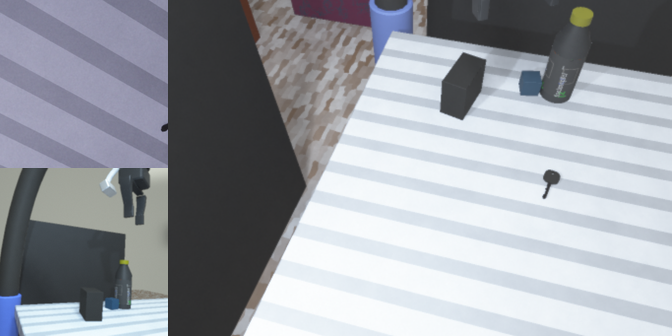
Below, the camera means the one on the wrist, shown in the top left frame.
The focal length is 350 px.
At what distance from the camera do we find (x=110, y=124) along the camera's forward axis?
0.356 metres

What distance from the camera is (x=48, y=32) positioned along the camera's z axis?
0.326m

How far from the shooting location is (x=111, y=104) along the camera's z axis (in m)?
0.348

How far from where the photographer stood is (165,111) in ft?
1.140

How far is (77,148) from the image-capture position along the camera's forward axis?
0.369 metres

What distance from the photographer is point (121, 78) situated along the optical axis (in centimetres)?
33.8
